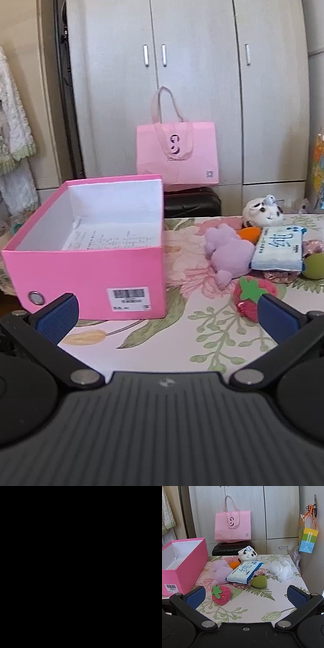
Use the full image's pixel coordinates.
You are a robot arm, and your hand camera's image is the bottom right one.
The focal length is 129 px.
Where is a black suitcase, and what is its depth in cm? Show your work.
Location: (226, 547)
Opposite edges: (212, 550), (254, 546)
Size in pixels = √((254 - 212)² + (550 - 546)²) = 42 px
Actual size ≈ 36.3 cm
Distance from the camera = focal length × actual size / size in pixels = 129 × 36.3 / 42 = 111.5 cm
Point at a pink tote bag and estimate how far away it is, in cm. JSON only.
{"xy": [232, 526], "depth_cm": 106.4}
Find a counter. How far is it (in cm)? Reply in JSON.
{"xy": [280, 601], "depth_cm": 34.1}
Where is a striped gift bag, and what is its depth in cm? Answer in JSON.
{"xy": [307, 537], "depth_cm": 79.6}
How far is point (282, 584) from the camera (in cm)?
40.8
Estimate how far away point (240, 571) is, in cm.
42.0
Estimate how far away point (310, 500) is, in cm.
86.4
